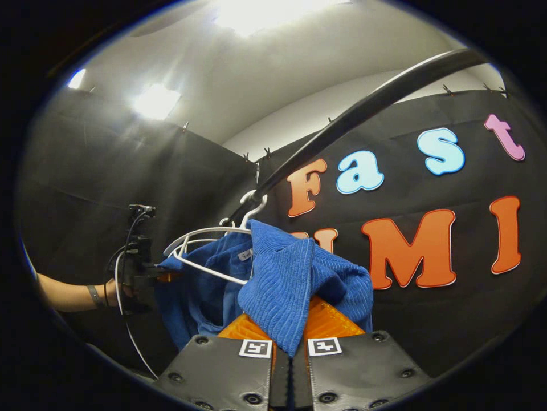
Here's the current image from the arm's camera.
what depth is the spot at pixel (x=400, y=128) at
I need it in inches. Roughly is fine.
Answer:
Seen from the camera, the spot at pixel (x=400, y=128) lies at a depth of 25 inches.
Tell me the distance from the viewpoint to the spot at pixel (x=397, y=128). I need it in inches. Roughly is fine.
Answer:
The range from the camera to the spot at pixel (x=397, y=128) is 26 inches.
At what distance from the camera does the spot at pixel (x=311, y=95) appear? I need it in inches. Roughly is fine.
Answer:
The camera is separated from the spot at pixel (x=311, y=95) by 76 inches.
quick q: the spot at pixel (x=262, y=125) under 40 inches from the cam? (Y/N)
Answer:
N
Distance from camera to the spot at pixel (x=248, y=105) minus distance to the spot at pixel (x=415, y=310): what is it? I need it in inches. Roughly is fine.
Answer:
The distance from the camera to the spot at pixel (x=248, y=105) exceeds that to the spot at pixel (x=415, y=310) by 72 inches.
